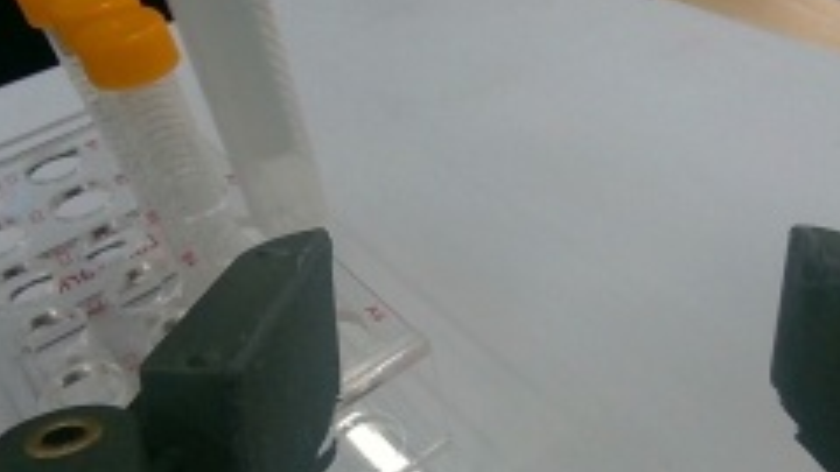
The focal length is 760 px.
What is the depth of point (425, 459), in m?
0.226
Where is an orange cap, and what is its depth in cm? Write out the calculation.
Position in the image: (124, 47)
Opposite edges: (109, 16), (143, 85)
Span in pixels = √((143 − 109)² + (85 − 16)²) = 77 px
Actual span ≈ 1.7 cm
Distance from the camera = focal length × actual span ÷ span in pixels = 760 × 1.7 ÷ 77 = 16.8 cm
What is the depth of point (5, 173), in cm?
22.8
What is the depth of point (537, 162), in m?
0.330
